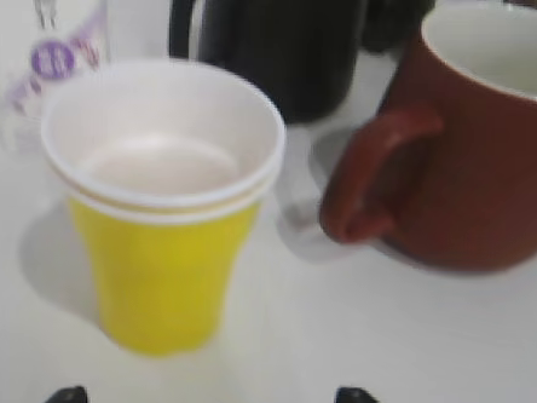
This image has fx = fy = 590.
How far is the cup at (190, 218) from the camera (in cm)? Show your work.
Physical span: about 8.9 cm
Edges: (139, 62), (221, 311)
Apparent span = sqrt((221 - 139)^2 + (311 - 62)^2) = 262 px
Depth = focal length * physical span / apparent span = 590 * 8.9 / 262 = 20.0 cm
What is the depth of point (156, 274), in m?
0.18
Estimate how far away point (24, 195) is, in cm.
27.1
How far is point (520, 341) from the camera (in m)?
0.23
